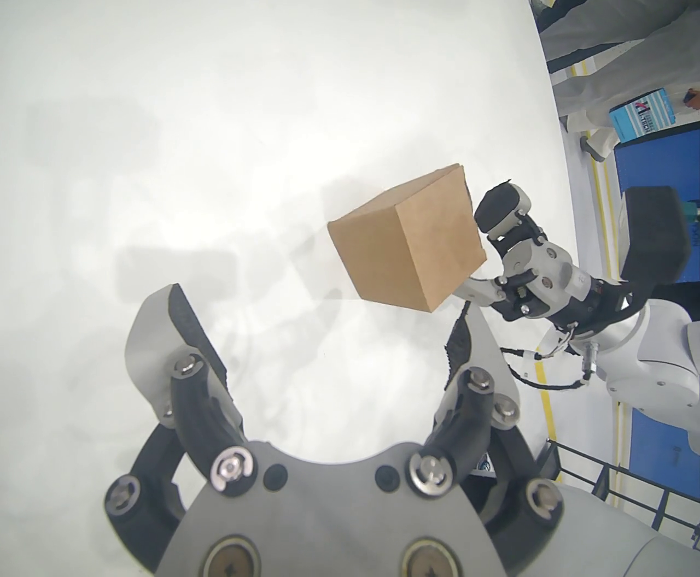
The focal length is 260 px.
Q: Where along the depth axis is the spot at (383, 248), counting from the camera?
A) 0.068 metres
B) 0.183 metres
C) 0.112 metres
D) 0.042 metres
A: B) 0.183 metres
Q: Where along the depth axis is the spot at (312, 557), counting from the camera?
A) 0.123 metres
B) 0.044 metres
C) 0.026 metres
D) 0.073 metres
A: B) 0.044 metres
Q: Where along the depth axis is the spot at (467, 213), counting from the camera?
A) 0.123 metres
B) 0.192 metres
C) 0.301 metres
A: B) 0.192 metres
